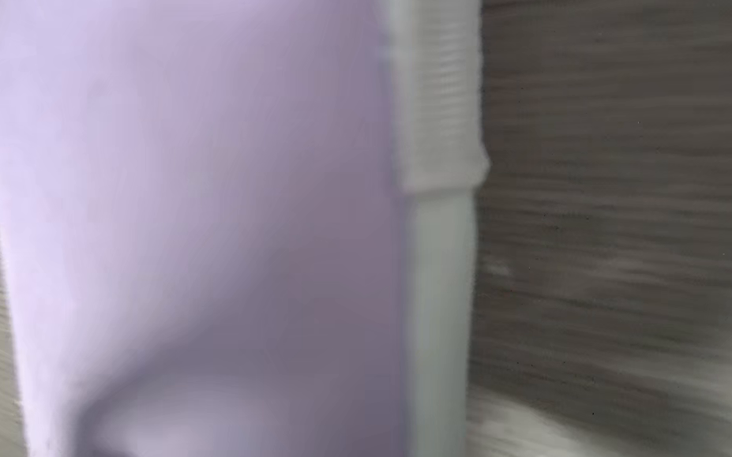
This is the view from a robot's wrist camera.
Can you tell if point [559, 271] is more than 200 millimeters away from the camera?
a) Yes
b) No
b)
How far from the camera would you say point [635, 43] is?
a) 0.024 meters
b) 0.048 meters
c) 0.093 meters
c)
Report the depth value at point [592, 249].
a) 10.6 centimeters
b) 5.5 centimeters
a)
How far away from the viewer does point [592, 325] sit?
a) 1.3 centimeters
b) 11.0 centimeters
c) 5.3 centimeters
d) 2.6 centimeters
b)
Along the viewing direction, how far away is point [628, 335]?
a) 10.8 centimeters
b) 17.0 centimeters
a)
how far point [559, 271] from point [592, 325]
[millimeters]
11 millimeters.
